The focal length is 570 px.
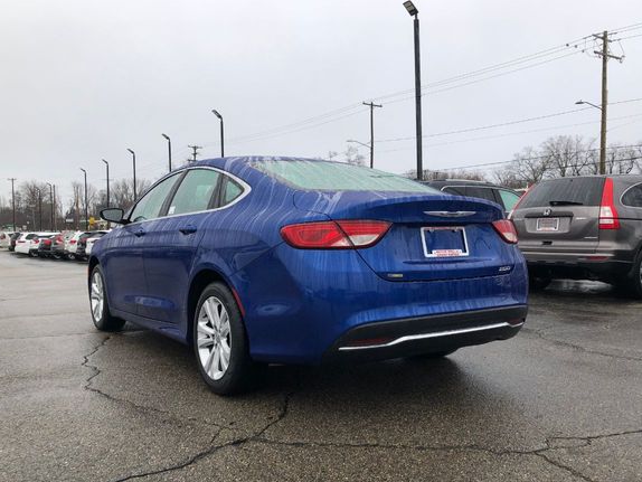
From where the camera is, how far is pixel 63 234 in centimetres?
3269

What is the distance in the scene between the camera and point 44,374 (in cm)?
428

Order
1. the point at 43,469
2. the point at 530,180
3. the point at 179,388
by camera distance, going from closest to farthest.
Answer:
the point at 43,469 < the point at 179,388 < the point at 530,180

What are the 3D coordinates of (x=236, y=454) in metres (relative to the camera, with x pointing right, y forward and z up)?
(-0.41, 2.77, -1.04)

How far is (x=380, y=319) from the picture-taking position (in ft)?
9.94

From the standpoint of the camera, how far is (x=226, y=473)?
257 centimetres

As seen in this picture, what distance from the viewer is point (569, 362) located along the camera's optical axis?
4409 mm

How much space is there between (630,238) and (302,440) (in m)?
5.97

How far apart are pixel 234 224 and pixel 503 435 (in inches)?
76.5

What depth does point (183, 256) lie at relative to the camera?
4.02 m

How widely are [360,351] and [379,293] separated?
1.07 feet

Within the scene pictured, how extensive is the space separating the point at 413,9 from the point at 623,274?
11.3 m

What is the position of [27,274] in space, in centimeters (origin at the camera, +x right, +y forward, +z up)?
(-852, 1668, -98)

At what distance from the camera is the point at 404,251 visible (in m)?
3.17

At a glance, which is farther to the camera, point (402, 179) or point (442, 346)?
point (402, 179)

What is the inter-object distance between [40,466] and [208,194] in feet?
6.75

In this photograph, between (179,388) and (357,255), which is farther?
(179,388)

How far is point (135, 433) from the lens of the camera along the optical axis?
3044mm

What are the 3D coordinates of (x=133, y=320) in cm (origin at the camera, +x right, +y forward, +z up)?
(-164, 504, -70)

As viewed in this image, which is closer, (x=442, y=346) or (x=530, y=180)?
(x=442, y=346)

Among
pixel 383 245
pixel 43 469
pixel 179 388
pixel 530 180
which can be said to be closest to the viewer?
pixel 43 469

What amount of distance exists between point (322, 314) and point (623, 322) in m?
4.43

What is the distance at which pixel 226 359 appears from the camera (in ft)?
11.7
